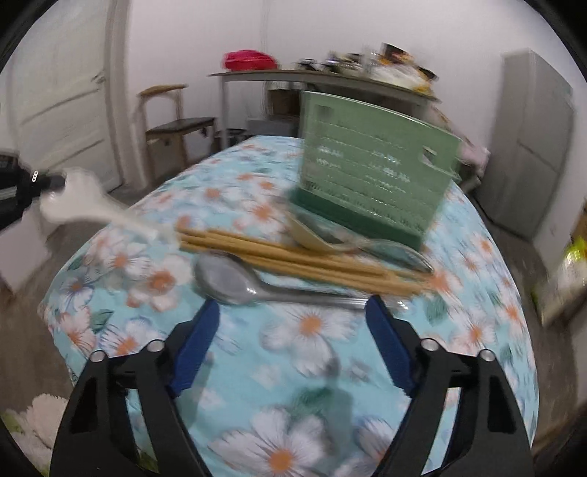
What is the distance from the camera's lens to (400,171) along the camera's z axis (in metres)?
0.198

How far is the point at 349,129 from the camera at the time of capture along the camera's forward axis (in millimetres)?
199

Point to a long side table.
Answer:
(329,78)

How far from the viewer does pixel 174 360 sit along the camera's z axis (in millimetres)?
64

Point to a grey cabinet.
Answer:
(532,147)

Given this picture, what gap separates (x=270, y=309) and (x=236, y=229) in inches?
4.07

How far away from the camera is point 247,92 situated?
66.82 inches

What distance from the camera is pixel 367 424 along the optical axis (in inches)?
4.02

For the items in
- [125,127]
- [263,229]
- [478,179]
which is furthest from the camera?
[478,179]

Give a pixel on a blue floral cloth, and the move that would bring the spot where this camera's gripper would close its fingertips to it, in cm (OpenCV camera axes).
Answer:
[312, 360], offset (1.4, 4.4, 1.0)

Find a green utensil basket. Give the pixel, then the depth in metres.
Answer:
(374, 168), 0.210 metres

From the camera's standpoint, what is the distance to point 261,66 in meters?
0.959

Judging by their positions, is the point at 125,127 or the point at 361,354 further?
the point at 125,127

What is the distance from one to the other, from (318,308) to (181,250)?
0.144 metres

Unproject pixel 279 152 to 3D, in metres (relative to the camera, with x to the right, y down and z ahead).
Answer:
(-0.022, -0.180, 0.427)

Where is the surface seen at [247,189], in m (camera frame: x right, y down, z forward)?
(-0.057, -0.069, 0.288)

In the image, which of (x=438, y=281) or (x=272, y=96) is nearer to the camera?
(x=438, y=281)

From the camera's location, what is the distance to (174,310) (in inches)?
6.19

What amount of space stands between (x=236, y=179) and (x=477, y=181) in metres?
2.222

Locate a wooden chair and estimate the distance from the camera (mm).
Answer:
(175, 128), 1092 mm

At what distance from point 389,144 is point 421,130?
0.037m

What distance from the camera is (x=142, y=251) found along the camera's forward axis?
20.0 cm

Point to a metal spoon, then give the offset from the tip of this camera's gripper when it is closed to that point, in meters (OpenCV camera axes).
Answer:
(227, 277), offset (-0.052, -0.008, 0.048)
